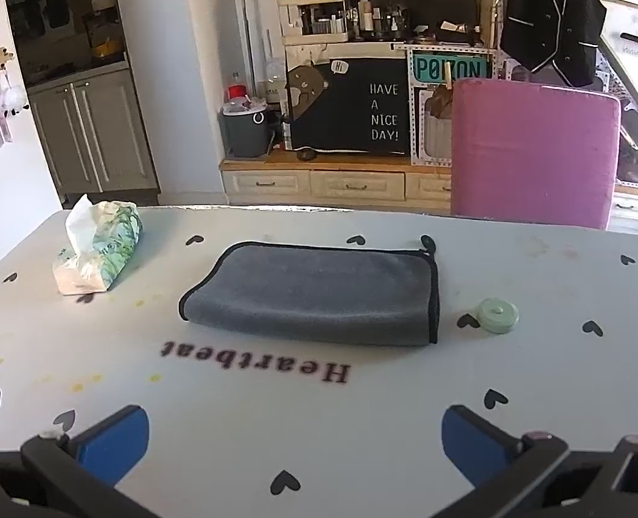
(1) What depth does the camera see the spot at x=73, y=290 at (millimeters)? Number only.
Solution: 599
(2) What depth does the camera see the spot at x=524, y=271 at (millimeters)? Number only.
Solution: 570
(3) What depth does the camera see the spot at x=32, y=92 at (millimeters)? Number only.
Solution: 2355
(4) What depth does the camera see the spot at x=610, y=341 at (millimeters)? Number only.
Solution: 443
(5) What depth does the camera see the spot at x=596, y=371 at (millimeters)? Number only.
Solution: 411
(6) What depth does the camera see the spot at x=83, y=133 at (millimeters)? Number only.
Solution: 2479
